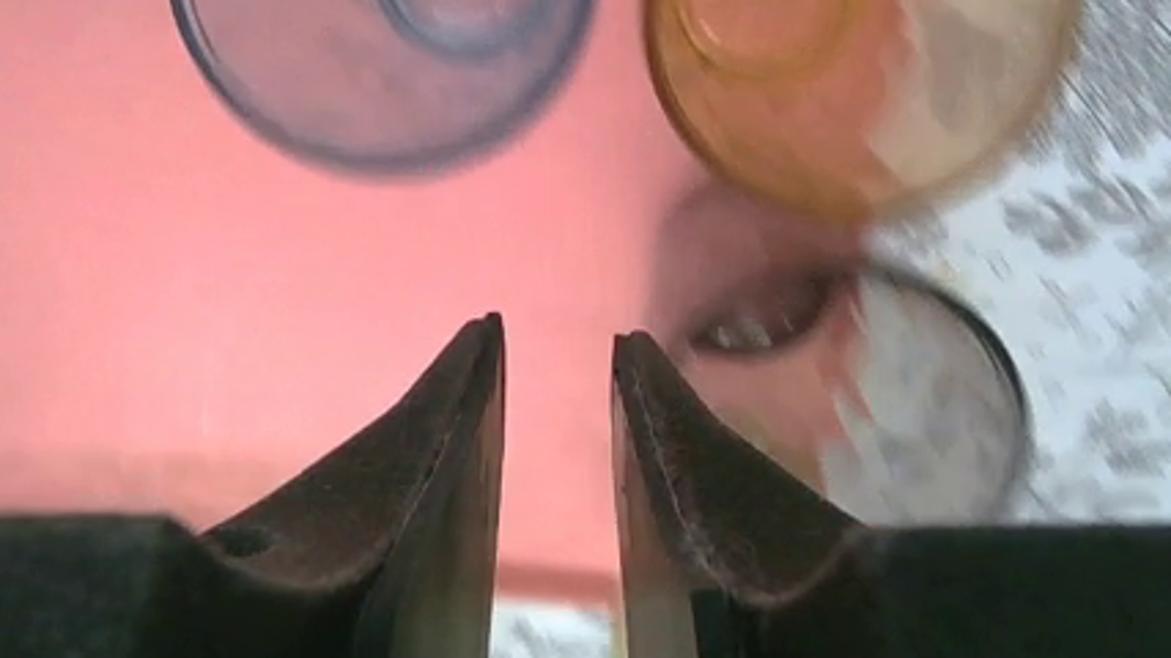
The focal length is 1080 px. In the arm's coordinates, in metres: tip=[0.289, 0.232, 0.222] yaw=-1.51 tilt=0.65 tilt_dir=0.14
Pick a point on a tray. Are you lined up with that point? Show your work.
Tray: pixel (37, 286)
Spot straight below the gripper: (605, 133)
Offset right in the image ≈ -0.196 m
Offset up in the image ≈ -0.054 m
Image right, in the arm's axes = (cos(yaw), sin(yaw)) = (cos(-1.51), sin(-1.51)) = (0.061, -0.998)
Image up, in the arm's axes = (-sin(yaw), cos(yaw)) = (0.998, 0.061)
Move = offset right · image right + offset up · image up = -0.196 · (0.061, -0.998) + (-0.054) · (0.998, 0.061) = (-0.066, 0.192) m
New position = tip + move = (0.289, 0.232) + (-0.066, 0.192) = (0.223, 0.424) m
Distance to move = √((-0.066)² + 0.192²) = 0.203 m
Lined up (within 0.02 m)? 0.203 ≥ 0.02, so no
